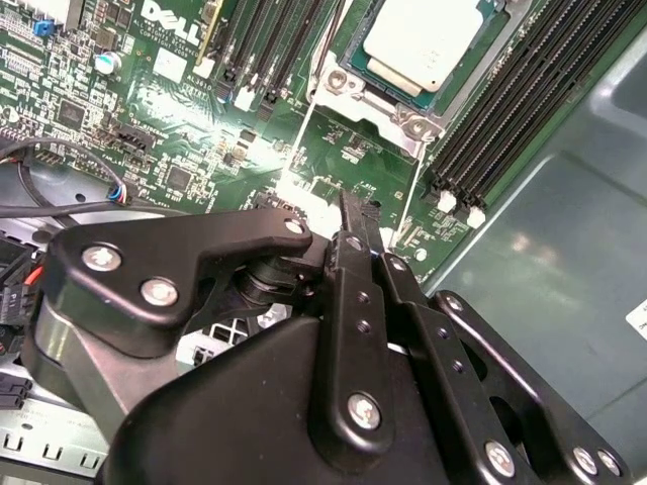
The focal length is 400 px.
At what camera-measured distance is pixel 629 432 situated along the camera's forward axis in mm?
124

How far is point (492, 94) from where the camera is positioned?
196 millimetres

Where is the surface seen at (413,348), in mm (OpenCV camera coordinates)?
(22, 25, 94)

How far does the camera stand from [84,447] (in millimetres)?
205

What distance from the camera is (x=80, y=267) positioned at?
66 millimetres

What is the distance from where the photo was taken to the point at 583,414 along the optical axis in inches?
5.50

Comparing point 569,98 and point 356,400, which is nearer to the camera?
point 356,400

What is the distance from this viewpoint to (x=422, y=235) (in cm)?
24.1

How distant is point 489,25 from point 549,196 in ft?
0.282

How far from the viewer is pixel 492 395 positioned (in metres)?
0.103

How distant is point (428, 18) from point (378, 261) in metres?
0.115

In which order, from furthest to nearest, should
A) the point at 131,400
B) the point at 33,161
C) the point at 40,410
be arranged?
the point at 33,161, the point at 40,410, the point at 131,400

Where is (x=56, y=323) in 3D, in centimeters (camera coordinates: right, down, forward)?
(-4.6, 1.4, 6.8)

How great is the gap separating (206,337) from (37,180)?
141 mm

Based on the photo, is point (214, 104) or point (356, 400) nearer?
point (356, 400)

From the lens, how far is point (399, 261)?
136 millimetres

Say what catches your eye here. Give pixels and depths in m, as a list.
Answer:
- silver cpu cover (396, 113): 0.197 m

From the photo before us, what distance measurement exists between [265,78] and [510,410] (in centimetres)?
16.5
